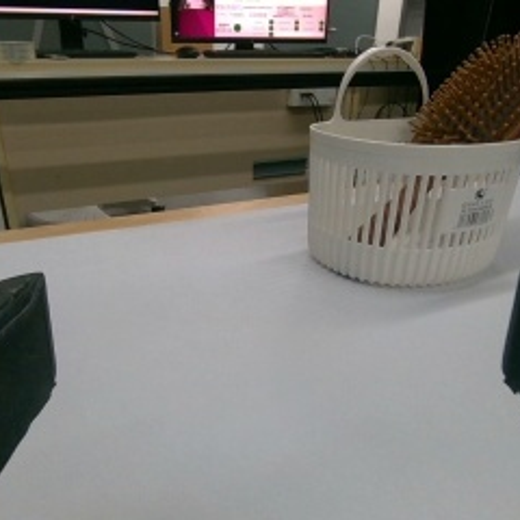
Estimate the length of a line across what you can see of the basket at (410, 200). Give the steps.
Real span ≈ 14.4 cm
Edge pixels: (310, 143), (508, 205)
Apparent span = √((508 − 310)² + (205 − 143)²) = 207 px
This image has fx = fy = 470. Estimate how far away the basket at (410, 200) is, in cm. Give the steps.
Depth = focal length × real span ÷ apparent span = 470 × 14.4 ÷ 207 = 32.7 cm
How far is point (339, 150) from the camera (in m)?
0.313
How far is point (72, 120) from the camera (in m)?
1.342
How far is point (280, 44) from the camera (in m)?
1.823
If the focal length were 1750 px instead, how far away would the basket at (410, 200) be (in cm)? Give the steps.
Depth = focal length × real span ÷ apparent span = 1750 × 14.4 ÷ 207 = 121.7 cm
